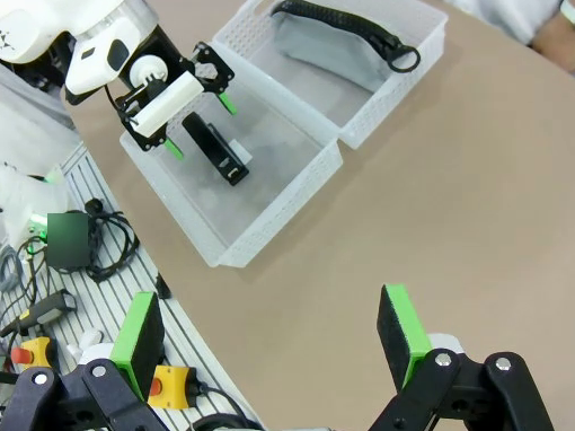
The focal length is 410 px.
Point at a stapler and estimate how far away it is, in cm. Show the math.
Pixel: (214, 149)
Opposite edges: (188, 114), (241, 179)
Span in pixels = √((241 - 188)² + (179 - 114)²) = 84 px
True span ≈ 12.4 cm
Depth = focal length × true span / span in pixels = 410 × 12.4 / 84 = 60.5 cm
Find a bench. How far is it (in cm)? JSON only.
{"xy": [491, 195], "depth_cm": 42.8}
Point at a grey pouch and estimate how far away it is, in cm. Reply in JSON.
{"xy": [337, 54], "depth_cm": 54.9}
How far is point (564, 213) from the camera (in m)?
0.379
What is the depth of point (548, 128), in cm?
41.9
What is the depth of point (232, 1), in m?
0.751
